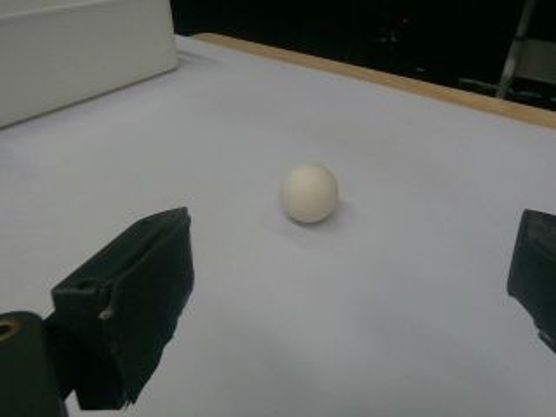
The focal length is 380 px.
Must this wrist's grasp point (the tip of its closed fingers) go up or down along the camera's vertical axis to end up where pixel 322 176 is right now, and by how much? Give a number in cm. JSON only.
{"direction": "up", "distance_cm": 2.8}

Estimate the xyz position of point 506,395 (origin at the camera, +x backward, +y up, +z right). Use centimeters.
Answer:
(-16.8, -8.8, 10.8)

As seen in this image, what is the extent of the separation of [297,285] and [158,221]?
153 mm

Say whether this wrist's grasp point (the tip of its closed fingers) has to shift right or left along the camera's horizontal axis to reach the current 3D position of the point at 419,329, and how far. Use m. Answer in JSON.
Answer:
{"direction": "right", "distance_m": 0.058}

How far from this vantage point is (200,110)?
1.372 feet

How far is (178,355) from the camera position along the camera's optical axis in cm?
19.7

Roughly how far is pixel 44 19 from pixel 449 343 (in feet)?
1.442

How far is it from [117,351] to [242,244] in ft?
0.622

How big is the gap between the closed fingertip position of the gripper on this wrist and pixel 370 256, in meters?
0.138

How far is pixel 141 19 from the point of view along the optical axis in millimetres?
448

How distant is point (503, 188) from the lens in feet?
0.942

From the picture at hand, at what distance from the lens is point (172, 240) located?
0.083 metres

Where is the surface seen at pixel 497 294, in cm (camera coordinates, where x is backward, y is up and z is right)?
(-21.1, -5.1, 13.0)

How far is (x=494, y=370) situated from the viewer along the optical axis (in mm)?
177

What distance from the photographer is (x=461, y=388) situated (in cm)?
17.2

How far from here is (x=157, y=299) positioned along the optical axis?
0.255ft

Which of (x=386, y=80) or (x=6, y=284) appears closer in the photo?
(x=6, y=284)

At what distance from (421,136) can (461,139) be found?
3.8 centimetres

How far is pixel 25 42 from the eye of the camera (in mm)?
374

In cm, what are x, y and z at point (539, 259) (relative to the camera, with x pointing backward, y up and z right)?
(-7.5, -1.1, 5.6)

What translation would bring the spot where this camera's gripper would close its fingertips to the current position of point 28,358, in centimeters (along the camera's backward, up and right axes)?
(5.4, -1.5, -5.4)

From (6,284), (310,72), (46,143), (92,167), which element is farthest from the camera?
(310,72)

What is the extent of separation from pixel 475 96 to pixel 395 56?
1465mm

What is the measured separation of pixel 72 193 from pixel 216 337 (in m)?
0.183

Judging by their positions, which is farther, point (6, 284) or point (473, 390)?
point (6, 284)

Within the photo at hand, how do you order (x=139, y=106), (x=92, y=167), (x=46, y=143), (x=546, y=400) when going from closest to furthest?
(x=546, y=400) < (x=92, y=167) < (x=46, y=143) < (x=139, y=106)

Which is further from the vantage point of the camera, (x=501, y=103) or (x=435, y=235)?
(x=501, y=103)
